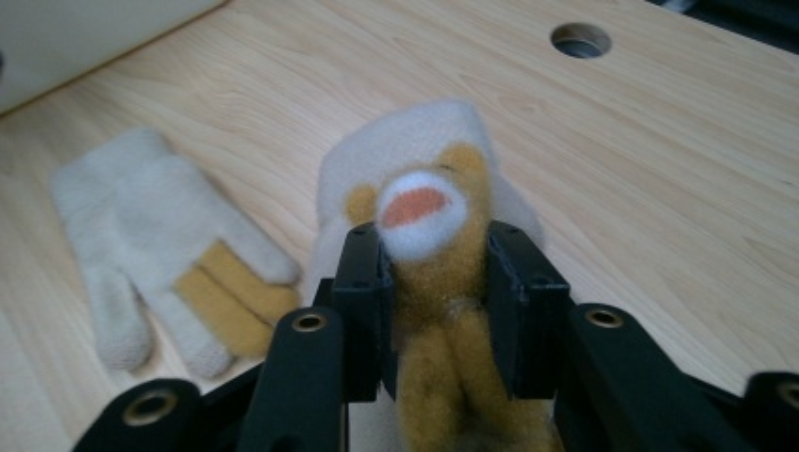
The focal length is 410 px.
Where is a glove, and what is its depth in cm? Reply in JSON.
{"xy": [170, 249], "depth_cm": 23.4}
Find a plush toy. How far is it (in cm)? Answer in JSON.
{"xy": [428, 187], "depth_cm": 9.1}
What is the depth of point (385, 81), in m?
0.326
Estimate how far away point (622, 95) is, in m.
0.305
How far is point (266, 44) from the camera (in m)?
0.361
